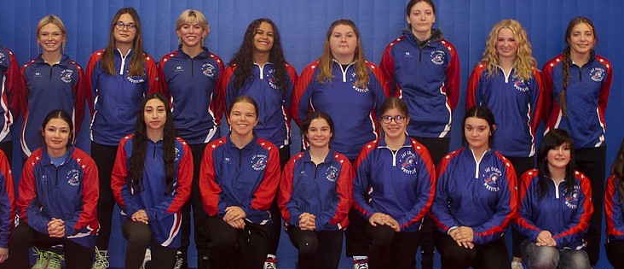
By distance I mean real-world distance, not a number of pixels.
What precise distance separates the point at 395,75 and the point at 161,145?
1.61 meters

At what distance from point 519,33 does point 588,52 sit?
1.57ft

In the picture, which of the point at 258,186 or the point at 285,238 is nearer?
the point at 258,186

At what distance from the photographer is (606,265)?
239 inches

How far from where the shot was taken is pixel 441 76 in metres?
5.57

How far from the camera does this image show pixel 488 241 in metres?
5.19

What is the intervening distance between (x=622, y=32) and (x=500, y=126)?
4.25 feet

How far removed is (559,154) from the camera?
5.22 m

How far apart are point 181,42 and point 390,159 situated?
162 cm

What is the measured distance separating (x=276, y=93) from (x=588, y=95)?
2.02 m

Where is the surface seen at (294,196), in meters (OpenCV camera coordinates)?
(-0.10, 0.37, 5.07)

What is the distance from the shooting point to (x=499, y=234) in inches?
206

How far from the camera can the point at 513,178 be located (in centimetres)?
520

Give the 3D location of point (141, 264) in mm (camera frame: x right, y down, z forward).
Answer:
(-997, 756, 4911)

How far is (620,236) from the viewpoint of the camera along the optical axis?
17.4 ft

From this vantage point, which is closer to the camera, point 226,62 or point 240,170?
point 240,170

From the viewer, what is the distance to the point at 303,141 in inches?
211

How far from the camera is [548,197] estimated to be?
17.3 ft

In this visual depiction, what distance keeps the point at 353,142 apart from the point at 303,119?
357 millimetres

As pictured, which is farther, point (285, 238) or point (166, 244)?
point (285, 238)

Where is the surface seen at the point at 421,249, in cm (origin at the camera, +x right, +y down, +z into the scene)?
(72, 76, 565)
